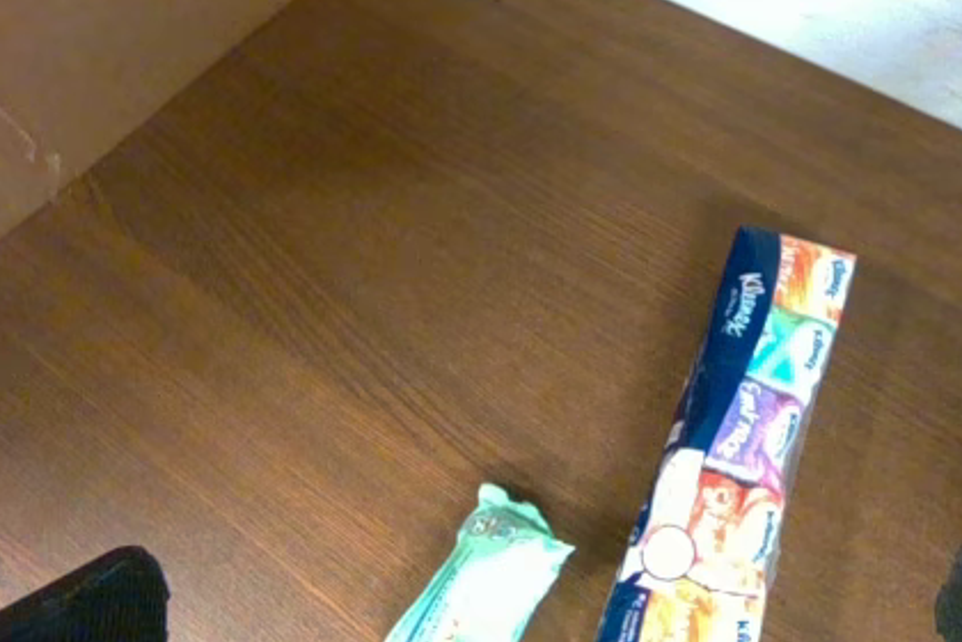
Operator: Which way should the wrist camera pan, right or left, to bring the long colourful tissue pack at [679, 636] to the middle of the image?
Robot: Right.
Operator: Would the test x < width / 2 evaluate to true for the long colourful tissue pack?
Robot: No.
